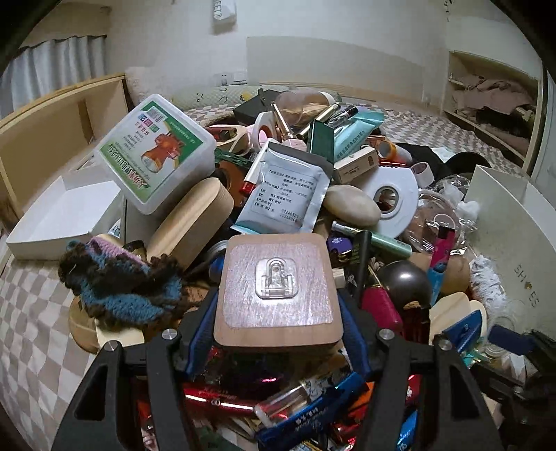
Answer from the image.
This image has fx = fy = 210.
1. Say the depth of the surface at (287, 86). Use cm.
92.0
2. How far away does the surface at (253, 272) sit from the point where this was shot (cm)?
11.7
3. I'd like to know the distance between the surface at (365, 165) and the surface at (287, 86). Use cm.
101.3
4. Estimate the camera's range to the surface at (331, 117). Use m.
0.231
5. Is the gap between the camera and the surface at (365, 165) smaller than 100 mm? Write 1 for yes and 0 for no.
0
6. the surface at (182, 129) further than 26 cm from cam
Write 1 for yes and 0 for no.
0
